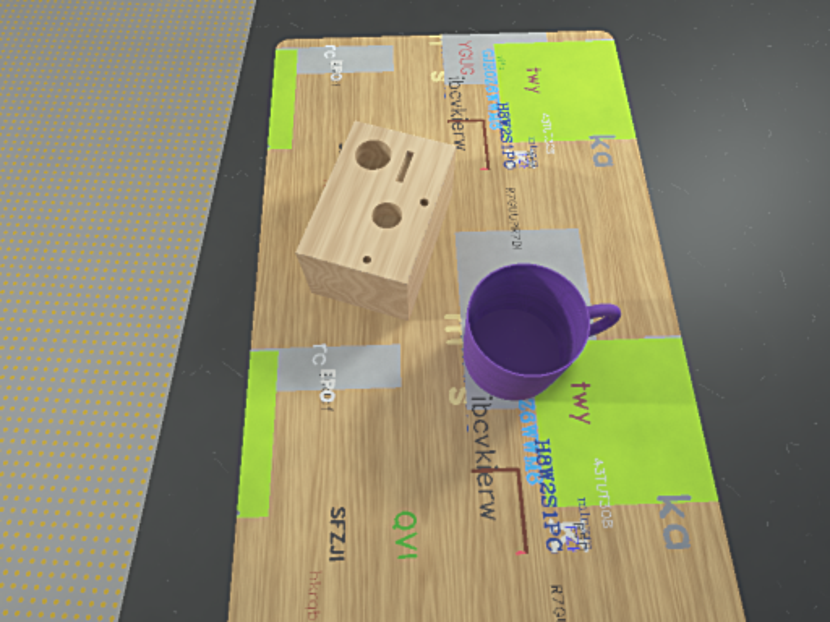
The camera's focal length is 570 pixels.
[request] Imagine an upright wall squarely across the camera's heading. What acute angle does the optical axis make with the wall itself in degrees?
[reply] 23
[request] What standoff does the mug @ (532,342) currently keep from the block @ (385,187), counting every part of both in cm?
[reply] 4.8
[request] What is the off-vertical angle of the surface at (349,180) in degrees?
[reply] 90
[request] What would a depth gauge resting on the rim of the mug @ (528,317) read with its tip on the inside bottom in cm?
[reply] 7.7
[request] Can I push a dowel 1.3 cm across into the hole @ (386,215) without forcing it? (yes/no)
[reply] yes
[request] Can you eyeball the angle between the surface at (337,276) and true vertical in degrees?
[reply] 0
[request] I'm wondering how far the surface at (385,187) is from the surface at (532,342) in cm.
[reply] 17.8
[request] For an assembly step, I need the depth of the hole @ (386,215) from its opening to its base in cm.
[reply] 1.9
